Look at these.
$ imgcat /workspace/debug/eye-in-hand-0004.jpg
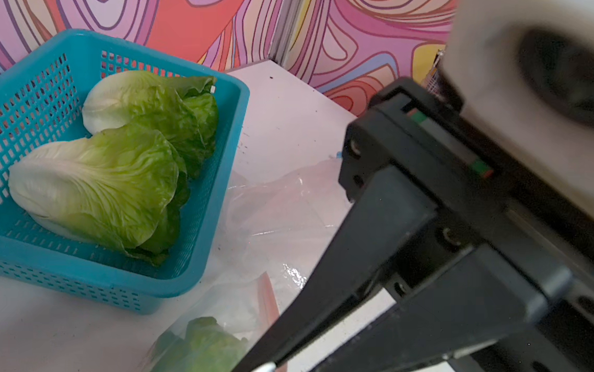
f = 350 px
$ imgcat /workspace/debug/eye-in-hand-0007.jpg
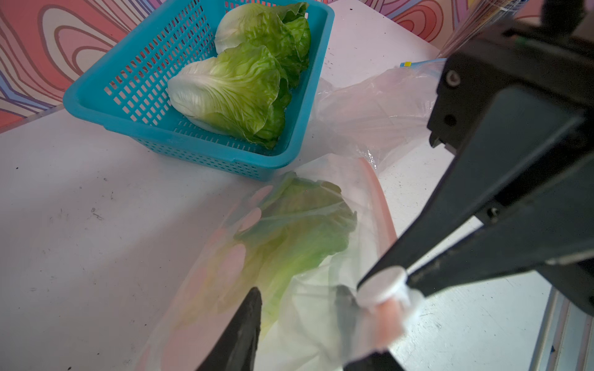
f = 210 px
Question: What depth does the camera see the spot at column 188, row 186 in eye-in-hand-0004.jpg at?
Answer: Roughly 405 millimetres from the viewpoint.

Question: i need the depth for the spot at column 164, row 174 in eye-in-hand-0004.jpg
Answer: It's about 326 millimetres away.

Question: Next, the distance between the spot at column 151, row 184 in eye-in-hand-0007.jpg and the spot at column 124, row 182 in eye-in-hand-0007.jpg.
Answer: It comes to 37 millimetres.

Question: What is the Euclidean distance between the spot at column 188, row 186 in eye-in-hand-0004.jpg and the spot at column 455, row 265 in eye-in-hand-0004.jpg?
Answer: About 348 millimetres, straight-line.

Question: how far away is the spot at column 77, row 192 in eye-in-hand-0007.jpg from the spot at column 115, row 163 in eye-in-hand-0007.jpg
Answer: That's roughly 55 millimetres.

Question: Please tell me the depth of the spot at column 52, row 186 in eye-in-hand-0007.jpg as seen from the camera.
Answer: Roughly 283 millimetres.

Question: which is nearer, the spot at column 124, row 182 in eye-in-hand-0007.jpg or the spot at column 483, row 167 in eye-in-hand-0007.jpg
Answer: The nearer one is the spot at column 483, row 167 in eye-in-hand-0007.jpg.

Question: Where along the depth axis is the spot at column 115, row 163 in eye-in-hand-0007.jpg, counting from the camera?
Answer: 309 millimetres.

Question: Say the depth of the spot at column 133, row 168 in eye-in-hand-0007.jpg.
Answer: 308 millimetres or so.

